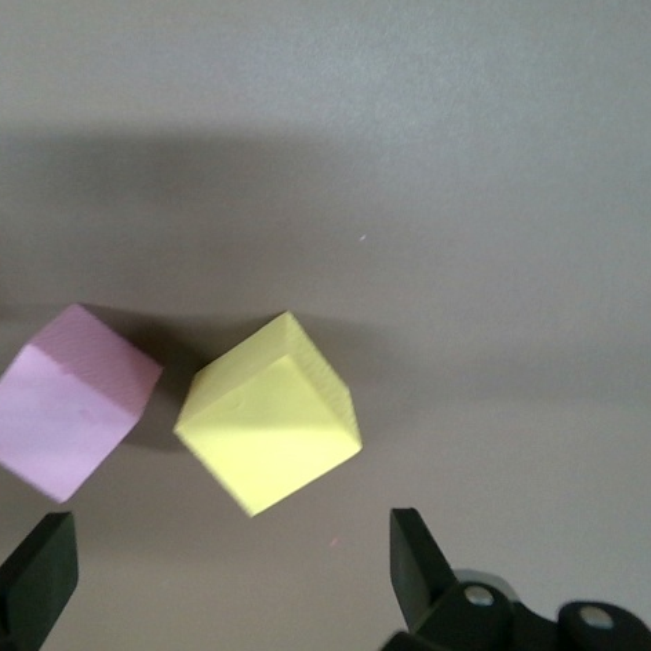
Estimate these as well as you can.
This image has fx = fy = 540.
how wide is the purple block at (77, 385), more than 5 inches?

No.

